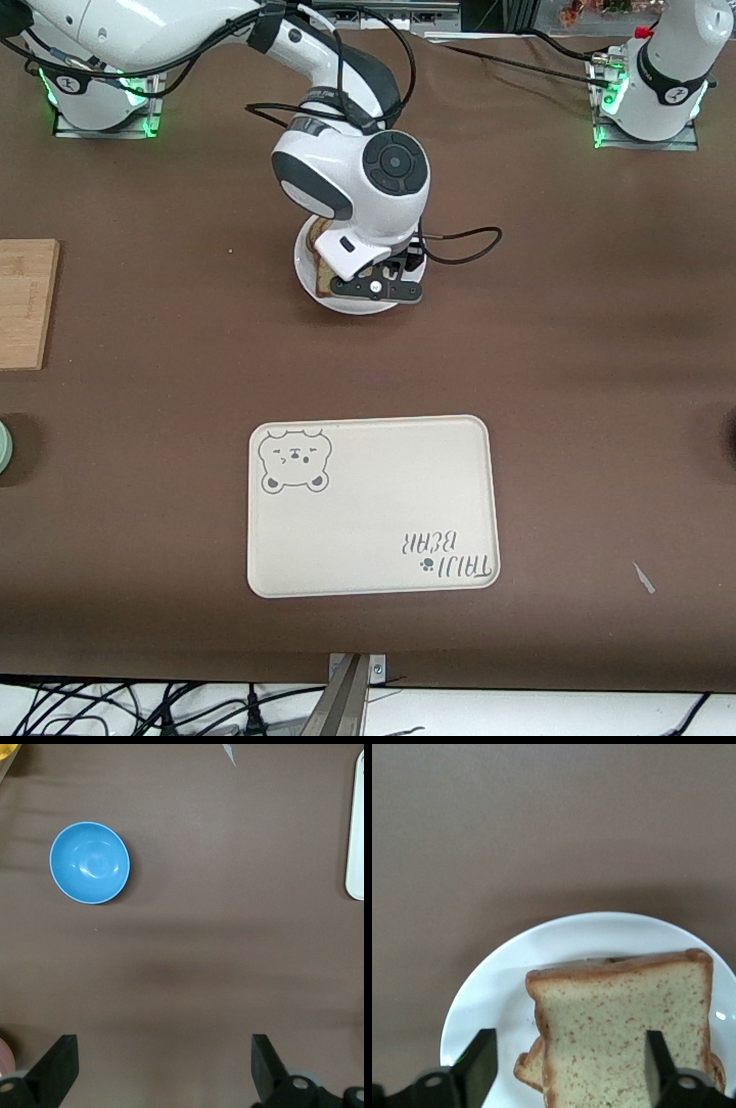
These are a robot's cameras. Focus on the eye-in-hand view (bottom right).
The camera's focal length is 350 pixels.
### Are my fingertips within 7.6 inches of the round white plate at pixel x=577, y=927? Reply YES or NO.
YES

